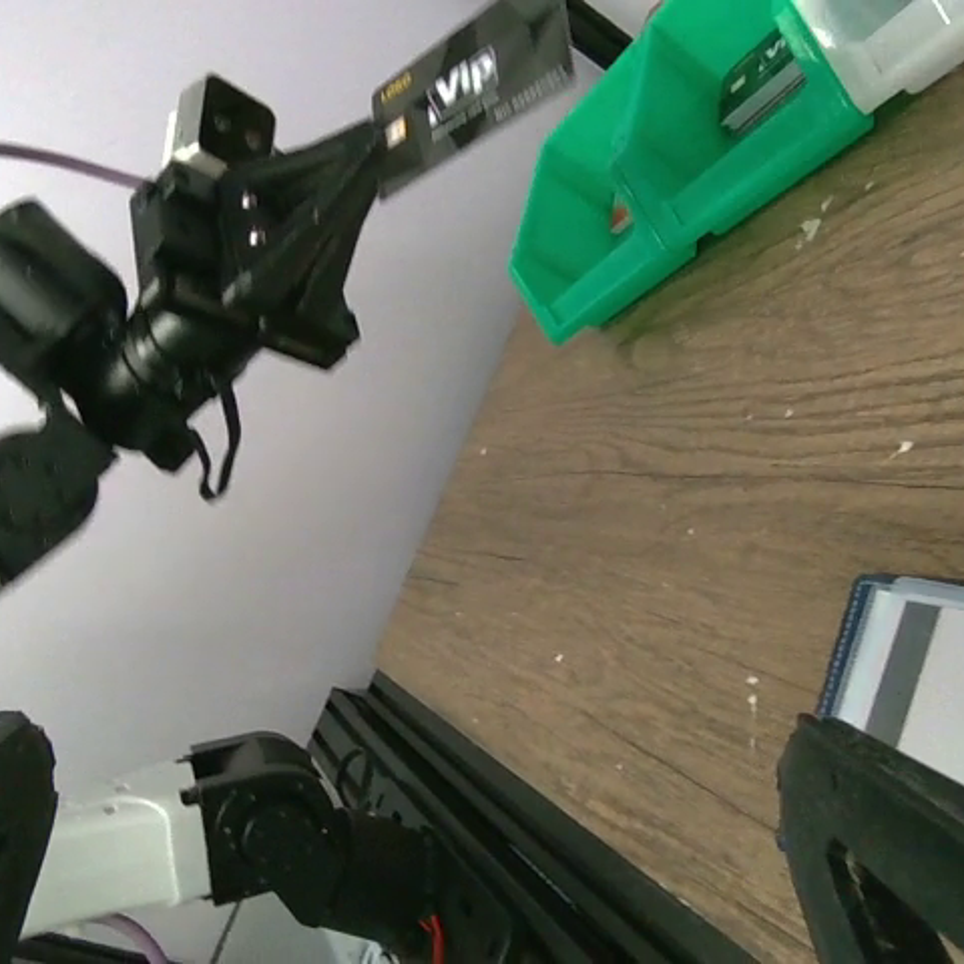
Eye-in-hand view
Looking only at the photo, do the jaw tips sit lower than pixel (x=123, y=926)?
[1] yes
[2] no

2

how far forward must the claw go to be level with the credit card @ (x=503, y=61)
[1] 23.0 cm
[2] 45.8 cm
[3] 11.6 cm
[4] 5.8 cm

1

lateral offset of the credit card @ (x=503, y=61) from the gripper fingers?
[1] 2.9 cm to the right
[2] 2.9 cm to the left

1

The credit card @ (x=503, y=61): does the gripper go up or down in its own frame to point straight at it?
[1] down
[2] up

2

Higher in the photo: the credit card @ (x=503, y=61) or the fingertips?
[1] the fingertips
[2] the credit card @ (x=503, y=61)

2

